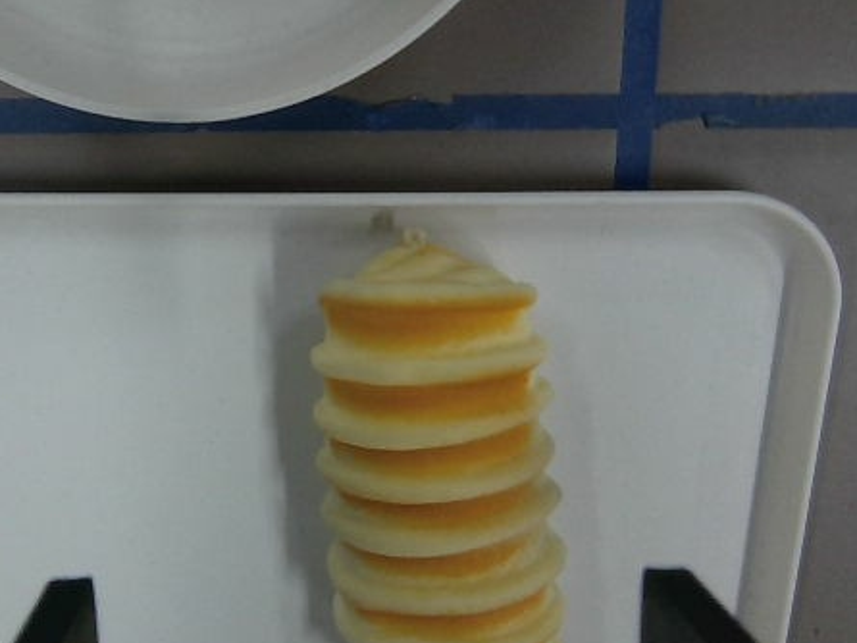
Query: If the gripper were to line up with the bread seen at (432,484), would it shift left or right?
Result: Right.
Query: For the hand to aim right at the white tray seen at (64,389), up or down according to its camera?
Result: Up.
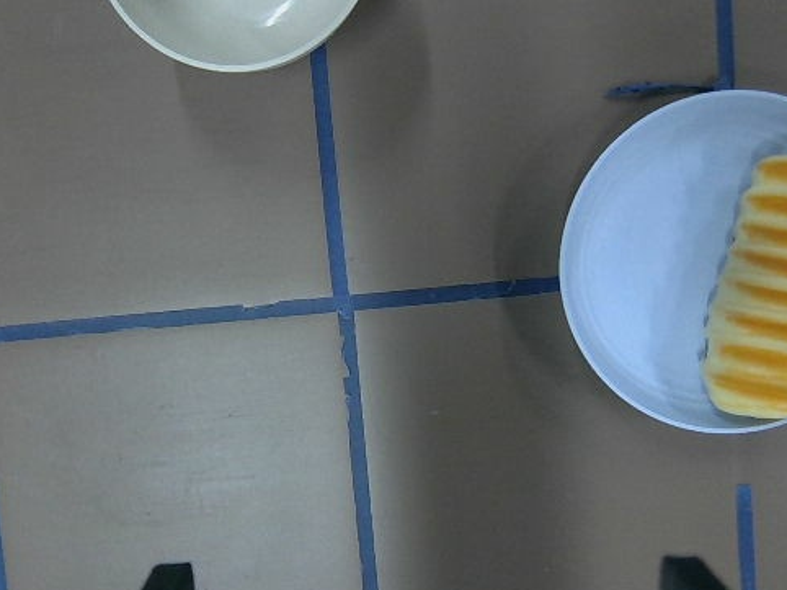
Query: If the gripper were to line up with the bread, would it shift left or right?
Result: Right.
Query: For the hand to aim right at the bread, up or down according to its camera?
Result: Up.
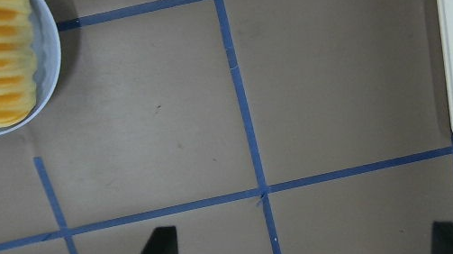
Query: If the gripper were to line up with the bread seen at (4,50), would it shift left or right?
Result: Left.
Query: For the hand to aim right at the bread seen at (4,50), up or down according to its camera?
Result: Up.
